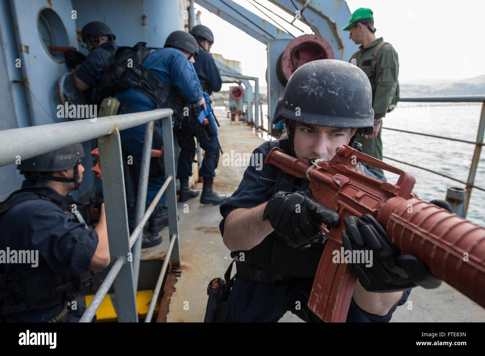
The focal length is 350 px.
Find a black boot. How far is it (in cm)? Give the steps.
Pixel: (149, 239)
Opposite edges: (129, 234), (161, 242)
Size in the image = √((161 − 129)² + (242 − 234)²) = 33 px
Real size ≈ 17.5 cm
Depth = focal length × real size / size in the image = 350 × 17.5 / 33 = 185.6 cm
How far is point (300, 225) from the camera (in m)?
0.801
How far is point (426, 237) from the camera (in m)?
0.642
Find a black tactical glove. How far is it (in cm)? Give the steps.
Pixel: (382, 258)
Opposite edges: (344, 223), (434, 287)
Size in the image = √((434 − 344)² + (287 − 223)²) = 110 px
Real size ≈ 22.3 cm
Depth = focal length × real size / size in the image = 350 × 22.3 / 110 = 71.0 cm
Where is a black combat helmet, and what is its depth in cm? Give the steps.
Pixel: (328, 97)
Opposite edges: (284, 93), (371, 100)
Size in the image = √((371 − 284)² + (100 − 93)²) = 87 px
Real size ≈ 25.6 cm
Depth = focal length × real size / size in the image = 350 × 25.6 / 87 = 103.0 cm
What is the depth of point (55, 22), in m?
1.915
